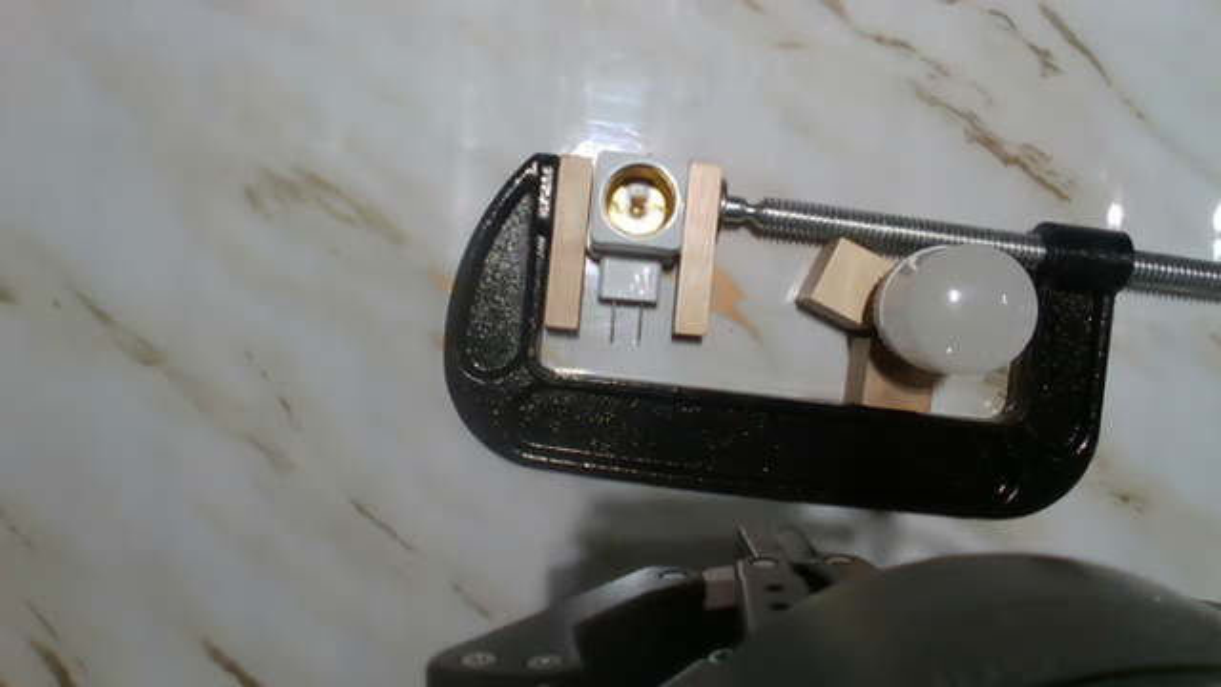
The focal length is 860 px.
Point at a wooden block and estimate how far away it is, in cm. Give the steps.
Position in the image: (846, 275)
Edge pixels: (829, 319), (865, 248)
Span in the image = √((865 − 829)² + (319 − 248)²) = 80 px
True span ≈ 3.4 cm
Distance = focal length × true span / span in the image = 860 × 3.4 / 80 = 36.5 cm
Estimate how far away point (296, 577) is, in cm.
39.3
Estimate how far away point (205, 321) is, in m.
0.391
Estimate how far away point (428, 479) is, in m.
0.395
